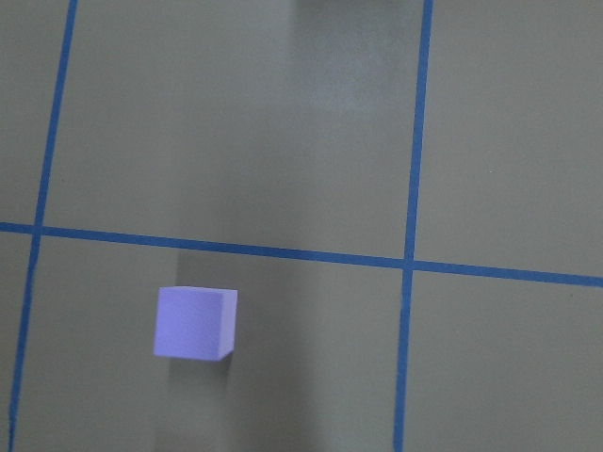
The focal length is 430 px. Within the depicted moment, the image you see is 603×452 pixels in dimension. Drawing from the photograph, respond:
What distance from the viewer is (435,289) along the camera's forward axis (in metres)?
0.45

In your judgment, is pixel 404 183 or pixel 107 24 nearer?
pixel 404 183

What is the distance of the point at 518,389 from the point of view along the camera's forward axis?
0.44 meters

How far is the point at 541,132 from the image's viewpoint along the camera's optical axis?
1.506ft

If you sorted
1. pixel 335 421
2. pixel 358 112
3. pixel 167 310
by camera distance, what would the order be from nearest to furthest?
pixel 167 310
pixel 335 421
pixel 358 112

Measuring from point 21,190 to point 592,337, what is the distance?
0.63 meters

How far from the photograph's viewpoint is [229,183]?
0.47 metres

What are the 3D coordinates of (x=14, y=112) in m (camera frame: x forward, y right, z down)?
(0.496, -0.329, -0.128)

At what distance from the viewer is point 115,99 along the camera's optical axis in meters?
0.49

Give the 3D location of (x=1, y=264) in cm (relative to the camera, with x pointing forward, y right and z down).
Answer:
(48.1, -33.4, 4.4)

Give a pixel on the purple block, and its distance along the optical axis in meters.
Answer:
(193, 324), 0.401 meters

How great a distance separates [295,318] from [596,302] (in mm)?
308

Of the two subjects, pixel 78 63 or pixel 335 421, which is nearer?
pixel 335 421

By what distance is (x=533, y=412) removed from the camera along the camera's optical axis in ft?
1.42

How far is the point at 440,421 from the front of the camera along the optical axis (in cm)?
43.9

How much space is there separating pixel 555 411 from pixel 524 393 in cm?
3.4

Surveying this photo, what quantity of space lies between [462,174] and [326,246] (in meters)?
0.16

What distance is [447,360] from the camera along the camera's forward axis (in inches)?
17.48
